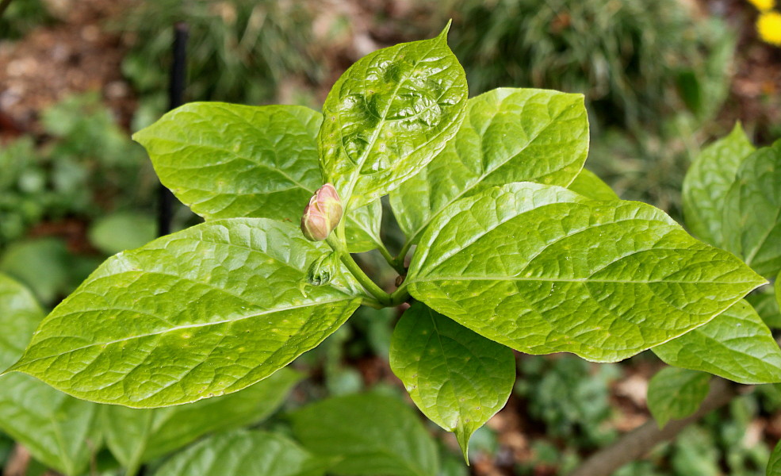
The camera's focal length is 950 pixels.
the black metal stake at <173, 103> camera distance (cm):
56.8
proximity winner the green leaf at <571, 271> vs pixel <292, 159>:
green leaf at <571, 271>
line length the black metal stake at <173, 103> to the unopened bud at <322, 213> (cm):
26.7
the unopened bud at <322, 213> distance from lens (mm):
334
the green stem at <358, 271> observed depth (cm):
36.9
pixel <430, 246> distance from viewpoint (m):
0.380
